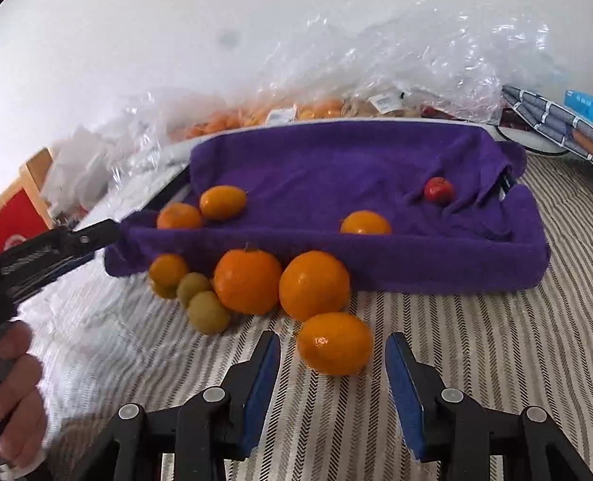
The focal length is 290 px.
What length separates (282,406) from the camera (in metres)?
0.130

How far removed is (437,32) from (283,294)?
40.0 cm

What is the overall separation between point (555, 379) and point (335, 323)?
0.127 meters

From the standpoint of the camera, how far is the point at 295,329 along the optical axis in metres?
0.165

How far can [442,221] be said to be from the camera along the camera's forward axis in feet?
0.638

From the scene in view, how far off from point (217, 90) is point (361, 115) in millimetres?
301

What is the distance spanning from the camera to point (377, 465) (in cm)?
9.6

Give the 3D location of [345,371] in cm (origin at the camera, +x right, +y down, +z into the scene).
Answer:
(2.2, 6.2, 12.7)

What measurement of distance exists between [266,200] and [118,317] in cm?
16.9

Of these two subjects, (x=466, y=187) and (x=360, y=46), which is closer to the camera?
(x=466, y=187)

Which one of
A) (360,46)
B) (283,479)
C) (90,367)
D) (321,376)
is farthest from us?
(360,46)

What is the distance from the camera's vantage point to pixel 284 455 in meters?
0.110

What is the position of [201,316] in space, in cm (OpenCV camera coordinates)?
(-5.8, 4.4, 16.5)

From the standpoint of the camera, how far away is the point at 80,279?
0.266m

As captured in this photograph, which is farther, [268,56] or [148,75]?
[148,75]

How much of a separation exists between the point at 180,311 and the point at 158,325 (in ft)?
0.066

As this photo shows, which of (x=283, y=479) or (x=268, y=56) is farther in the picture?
(x=268, y=56)

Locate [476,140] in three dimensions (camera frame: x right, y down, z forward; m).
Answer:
(0.181, -0.108, 0.250)

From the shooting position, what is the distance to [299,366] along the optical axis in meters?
0.146

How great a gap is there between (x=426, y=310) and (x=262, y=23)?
51.0 centimetres

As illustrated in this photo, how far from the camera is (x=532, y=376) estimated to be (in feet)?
0.337

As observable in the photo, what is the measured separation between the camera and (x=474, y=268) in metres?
0.139

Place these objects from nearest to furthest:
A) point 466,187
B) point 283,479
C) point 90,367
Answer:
point 283,479 → point 90,367 → point 466,187
